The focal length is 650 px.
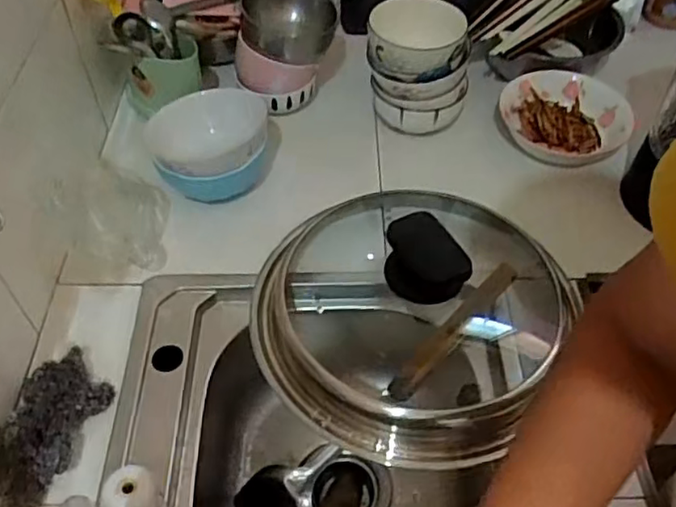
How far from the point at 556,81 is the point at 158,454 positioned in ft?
2.284

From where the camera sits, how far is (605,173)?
0.819 metres

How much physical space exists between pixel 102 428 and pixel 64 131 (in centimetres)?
43.9

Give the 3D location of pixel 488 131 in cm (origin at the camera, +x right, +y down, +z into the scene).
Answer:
(25.0, -20.3, 106.6)

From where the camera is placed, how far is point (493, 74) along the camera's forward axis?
992 mm

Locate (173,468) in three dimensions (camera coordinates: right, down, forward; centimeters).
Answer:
(-15.3, 20.1, 61.0)

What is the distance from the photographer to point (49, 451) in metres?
0.583

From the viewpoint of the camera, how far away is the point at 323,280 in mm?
720

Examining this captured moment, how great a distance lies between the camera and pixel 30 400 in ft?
1.986

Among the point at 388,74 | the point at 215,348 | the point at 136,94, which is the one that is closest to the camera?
the point at 215,348

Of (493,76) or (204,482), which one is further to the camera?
(493,76)

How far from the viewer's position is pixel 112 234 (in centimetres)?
70.6

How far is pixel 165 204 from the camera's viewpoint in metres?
0.793

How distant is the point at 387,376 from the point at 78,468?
0.358 meters

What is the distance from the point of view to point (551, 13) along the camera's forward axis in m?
0.938

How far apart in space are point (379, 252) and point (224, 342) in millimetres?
238

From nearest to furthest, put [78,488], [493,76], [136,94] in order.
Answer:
[78,488] < [136,94] < [493,76]

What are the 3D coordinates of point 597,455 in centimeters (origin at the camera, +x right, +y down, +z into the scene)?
(15.9, 12.4, 39.8)

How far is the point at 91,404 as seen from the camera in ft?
2.027

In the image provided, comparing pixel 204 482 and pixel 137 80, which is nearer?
pixel 204 482

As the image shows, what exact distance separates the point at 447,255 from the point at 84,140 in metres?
0.556

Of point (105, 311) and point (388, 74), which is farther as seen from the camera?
point (388, 74)

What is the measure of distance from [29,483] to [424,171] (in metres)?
0.730
